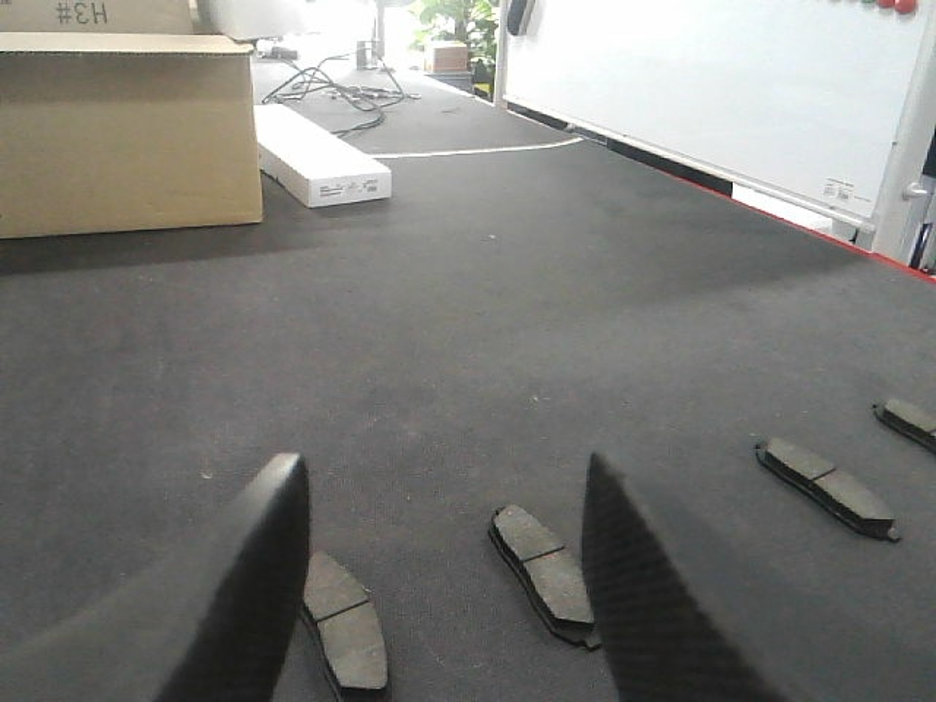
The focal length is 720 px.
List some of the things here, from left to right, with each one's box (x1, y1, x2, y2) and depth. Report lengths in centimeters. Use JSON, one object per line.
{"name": "brown cardboard box", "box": [0, 32, 262, 237], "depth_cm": 90.6}
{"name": "white long box", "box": [254, 105, 392, 208], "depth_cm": 113.1}
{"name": "black cable", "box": [262, 53, 418, 137], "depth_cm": 220.5}
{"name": "gray brake pad", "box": [304, 551, 389, 701], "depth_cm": 40.4}
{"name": "gray brake pad", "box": [488, 505, 600, 649], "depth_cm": 44.0}
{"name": "whiteboard", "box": [505, 0, 936, 221], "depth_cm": 112.0}
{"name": "gray brake pad", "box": [755, 439, 901, 541], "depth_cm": 52.3}
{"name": "gray brake pad", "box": [873, 399, 936, 453], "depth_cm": 59.9}

